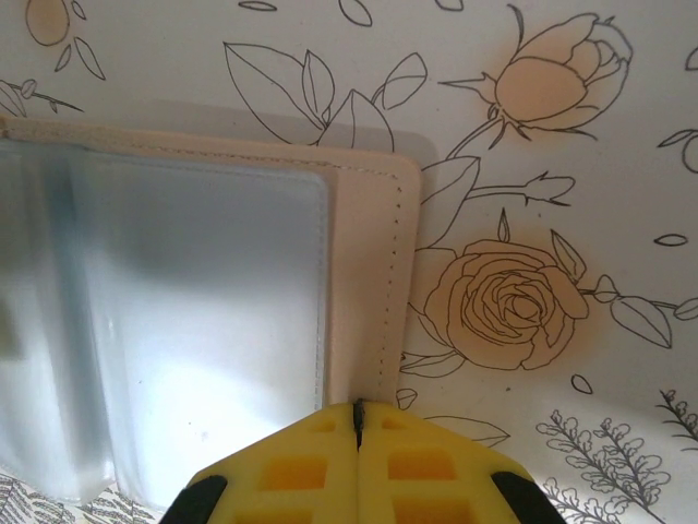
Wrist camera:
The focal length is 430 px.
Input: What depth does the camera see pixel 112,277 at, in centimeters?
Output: about 10.3 centimeters
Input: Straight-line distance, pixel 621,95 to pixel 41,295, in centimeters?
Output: about 13.2 centimeters
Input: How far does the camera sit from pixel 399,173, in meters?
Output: about 0.078 meters
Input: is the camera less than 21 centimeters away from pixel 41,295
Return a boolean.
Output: true
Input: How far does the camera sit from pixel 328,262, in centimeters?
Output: about 8.5 centimeters
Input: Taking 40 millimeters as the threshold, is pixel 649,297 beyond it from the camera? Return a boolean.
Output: true
